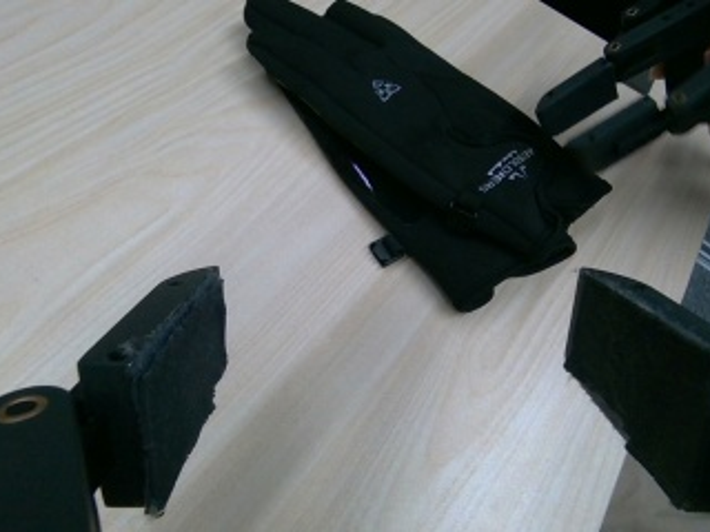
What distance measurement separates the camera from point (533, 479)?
195 mm

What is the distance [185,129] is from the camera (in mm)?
248

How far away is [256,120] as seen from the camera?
0.858ft

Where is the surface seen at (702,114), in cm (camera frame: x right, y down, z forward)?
(14.8, -6.5, 20.4)

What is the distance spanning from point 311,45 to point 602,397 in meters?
0.254

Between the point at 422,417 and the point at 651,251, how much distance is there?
17.4 cm

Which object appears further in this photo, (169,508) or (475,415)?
(475,415)

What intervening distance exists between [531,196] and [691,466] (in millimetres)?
194

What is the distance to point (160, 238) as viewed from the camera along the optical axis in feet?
0.706

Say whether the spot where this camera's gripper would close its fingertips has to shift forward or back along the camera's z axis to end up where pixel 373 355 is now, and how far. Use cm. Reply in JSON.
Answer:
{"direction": "forward", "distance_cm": 9.5}

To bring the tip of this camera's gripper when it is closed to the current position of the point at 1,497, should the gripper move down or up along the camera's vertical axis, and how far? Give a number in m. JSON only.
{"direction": "down", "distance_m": 0.017}

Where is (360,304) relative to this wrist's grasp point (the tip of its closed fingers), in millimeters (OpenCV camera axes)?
(-7, 10, 106)

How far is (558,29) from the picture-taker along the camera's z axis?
1.214ft

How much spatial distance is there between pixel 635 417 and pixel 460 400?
130 millimetres

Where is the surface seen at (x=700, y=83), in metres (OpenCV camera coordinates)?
(0.144, -0.077, 0.200)

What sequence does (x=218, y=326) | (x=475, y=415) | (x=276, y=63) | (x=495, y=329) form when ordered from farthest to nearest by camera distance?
(x=276, y=63)
(x=495, y=329)
(x=475, y=415)
(x=218, y=326)

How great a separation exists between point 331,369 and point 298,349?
0.053 ft

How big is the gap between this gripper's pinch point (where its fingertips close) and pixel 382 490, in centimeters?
10.4

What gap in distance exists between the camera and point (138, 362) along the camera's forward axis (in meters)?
0.067

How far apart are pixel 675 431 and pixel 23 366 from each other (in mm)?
202

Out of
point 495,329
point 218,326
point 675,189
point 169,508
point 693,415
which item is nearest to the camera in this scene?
point 693,415

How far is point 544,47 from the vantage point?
0.354 meters

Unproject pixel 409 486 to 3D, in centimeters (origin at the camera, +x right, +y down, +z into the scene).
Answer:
(2.1, 8.5, 18.5)

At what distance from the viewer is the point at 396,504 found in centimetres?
18.1

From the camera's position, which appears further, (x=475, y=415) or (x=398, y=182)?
(x=398, y=182)

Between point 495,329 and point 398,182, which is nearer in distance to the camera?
point 495,329

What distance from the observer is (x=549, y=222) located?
235 millimetres
